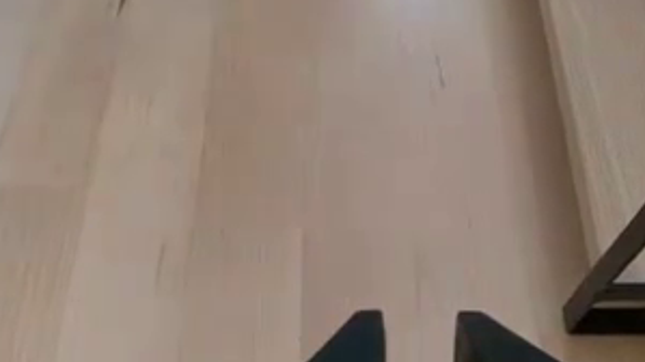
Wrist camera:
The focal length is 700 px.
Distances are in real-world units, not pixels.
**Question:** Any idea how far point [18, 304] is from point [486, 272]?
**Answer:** 18.7 cm

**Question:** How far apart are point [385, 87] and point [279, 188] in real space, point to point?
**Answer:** 7.8 cm

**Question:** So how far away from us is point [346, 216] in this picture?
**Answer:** 30.0 cm

